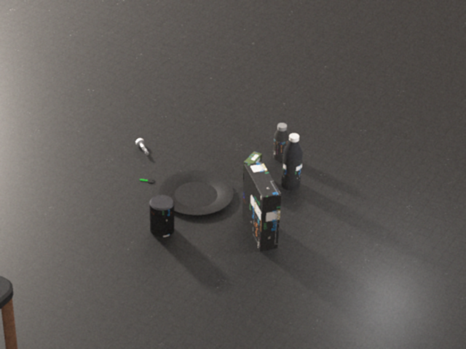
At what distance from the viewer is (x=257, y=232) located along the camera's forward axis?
3452mm

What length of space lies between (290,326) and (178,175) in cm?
75.5

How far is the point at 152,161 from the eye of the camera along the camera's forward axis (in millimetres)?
3816

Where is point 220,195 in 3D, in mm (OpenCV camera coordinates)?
(-38, 68, 3664)

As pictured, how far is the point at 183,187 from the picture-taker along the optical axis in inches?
145.61

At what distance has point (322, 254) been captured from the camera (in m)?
3.46

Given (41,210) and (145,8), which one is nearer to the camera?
(41,210)

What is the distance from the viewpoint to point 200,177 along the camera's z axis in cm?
373.6

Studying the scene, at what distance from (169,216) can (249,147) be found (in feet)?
1.79

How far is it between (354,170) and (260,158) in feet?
1.06

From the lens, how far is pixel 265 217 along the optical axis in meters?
3.39

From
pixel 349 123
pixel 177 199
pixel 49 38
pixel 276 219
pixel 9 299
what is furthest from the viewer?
pixel 49 38

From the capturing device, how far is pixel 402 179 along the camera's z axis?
377.7 centimetres

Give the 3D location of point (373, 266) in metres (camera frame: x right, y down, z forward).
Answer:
(0.414, 0.270, 3.422)

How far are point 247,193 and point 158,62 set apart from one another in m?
1.03

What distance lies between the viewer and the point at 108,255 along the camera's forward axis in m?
3.42
